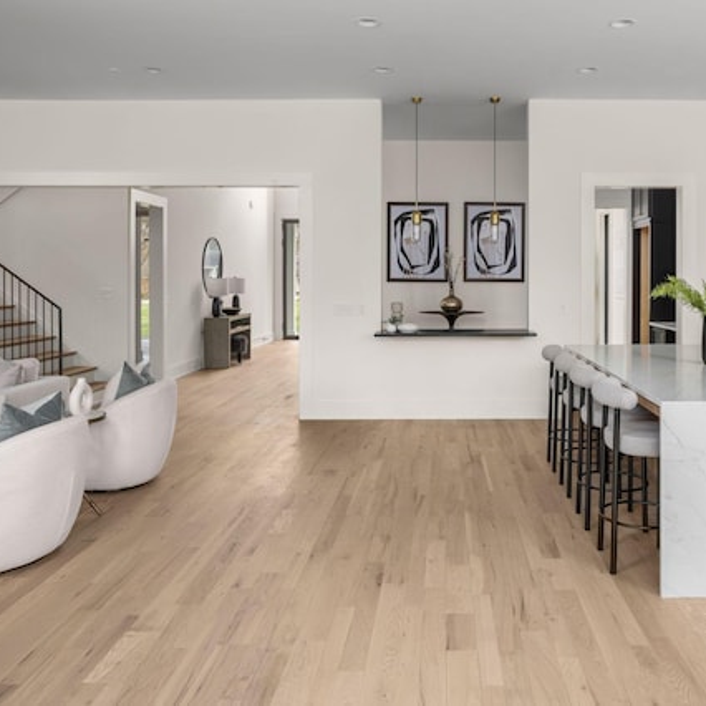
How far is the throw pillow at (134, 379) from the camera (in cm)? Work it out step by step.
Edge pixels: (117, 382), (154, 381)
Real span ≈ 21.3 cm
Span in pixels = √((154 - 117)² + (382 - 381)²) = 37 px
Focal length ≈ 910 px
Distance from the camera = focal length × real span / span in pixels = 910 × 21.3 / 37 = 523.9 cm
